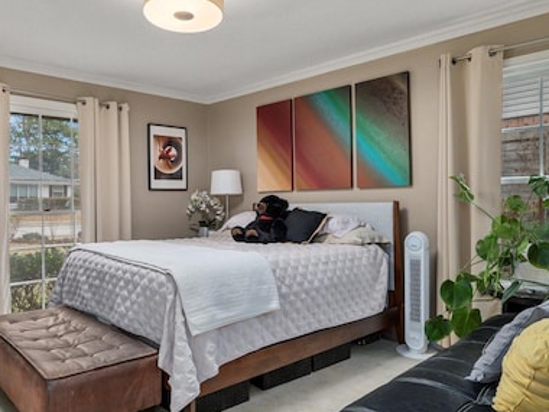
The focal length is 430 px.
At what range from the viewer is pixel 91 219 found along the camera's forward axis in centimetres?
408

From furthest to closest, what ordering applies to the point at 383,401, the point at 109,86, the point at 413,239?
the point at 109,86 > the point at 413,239 > the point at 383,401

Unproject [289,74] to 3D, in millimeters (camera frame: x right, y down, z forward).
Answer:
(128, -1356, 4515)

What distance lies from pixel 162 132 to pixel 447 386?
4.03m

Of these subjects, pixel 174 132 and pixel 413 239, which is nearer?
pixel 413 239

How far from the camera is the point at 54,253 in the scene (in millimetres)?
3961

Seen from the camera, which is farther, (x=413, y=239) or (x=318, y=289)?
(x=413, y=239)

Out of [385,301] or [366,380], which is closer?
[366,380]

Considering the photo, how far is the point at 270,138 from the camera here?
4.74m

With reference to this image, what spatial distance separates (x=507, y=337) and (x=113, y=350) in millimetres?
1719

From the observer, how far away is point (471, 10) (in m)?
3.28

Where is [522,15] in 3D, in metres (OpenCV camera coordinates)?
(1.67, -1.31, 3.26)

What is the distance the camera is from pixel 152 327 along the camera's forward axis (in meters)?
2.22

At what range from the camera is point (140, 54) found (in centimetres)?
367

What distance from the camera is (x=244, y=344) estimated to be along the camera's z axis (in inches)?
96.2

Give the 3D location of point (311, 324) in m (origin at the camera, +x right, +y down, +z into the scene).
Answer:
(0.22, 0.78, 2.90)

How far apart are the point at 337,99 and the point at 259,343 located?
255 cm

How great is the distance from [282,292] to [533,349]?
152 centimetres

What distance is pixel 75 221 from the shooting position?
411 centimetres

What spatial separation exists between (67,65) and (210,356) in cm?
314

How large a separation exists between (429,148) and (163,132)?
2.80 m

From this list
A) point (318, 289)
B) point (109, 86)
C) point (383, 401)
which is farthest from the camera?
point (109, 86)

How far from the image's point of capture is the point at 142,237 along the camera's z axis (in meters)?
4.65
